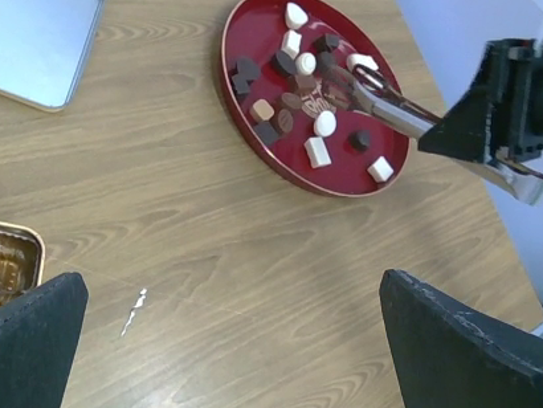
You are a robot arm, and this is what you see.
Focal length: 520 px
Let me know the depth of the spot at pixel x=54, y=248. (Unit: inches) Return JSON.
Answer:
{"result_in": 17.1}
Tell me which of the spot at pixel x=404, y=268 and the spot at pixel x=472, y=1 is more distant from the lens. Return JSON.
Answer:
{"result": "spot at pixel x=472, y=1"}
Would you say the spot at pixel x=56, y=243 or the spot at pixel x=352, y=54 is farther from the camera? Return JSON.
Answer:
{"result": "spot at pixel x=352, y=54"}
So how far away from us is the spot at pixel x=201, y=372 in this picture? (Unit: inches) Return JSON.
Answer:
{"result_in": 18.5}
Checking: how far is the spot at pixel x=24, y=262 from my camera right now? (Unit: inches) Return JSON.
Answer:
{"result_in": 15.3}
